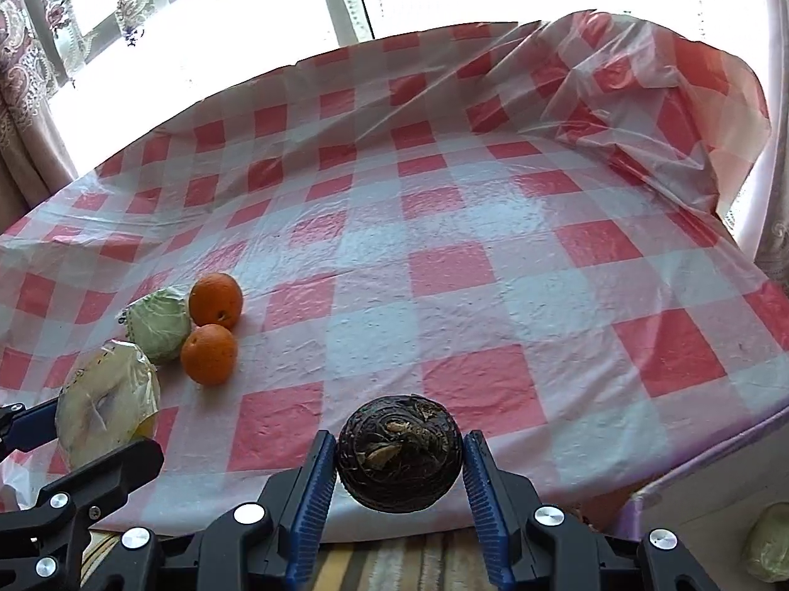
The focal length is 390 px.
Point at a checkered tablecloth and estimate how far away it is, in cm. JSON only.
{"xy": [459, 257], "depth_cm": 27.5}
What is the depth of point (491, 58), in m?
0.435
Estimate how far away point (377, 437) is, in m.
0.113
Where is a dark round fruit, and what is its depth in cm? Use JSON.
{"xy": [401, 461], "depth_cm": 10.9}
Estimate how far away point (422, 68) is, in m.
0.486
